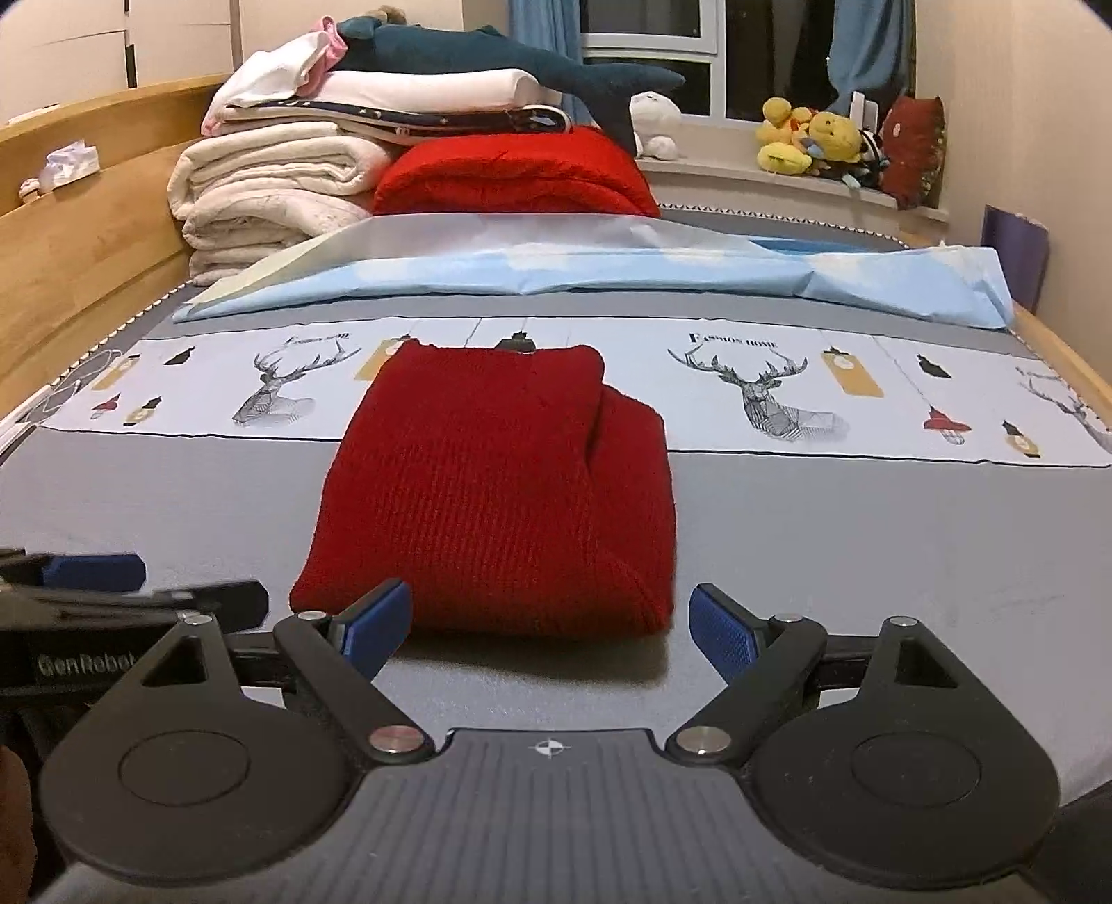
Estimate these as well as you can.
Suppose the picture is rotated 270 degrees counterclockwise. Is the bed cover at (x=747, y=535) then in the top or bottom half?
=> bottom
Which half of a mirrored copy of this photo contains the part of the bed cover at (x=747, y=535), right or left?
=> left
